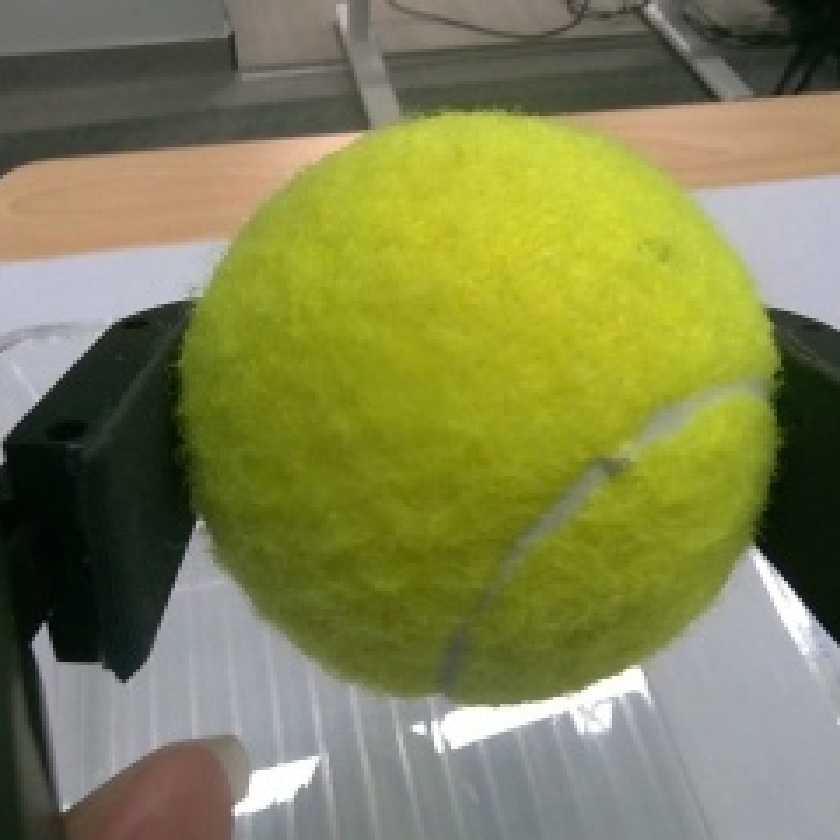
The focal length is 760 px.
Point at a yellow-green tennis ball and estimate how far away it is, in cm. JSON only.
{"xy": [481, 358], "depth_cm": 5.5}
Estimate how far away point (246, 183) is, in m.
0.38
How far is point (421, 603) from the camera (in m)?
0.06
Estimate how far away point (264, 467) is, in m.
0.06
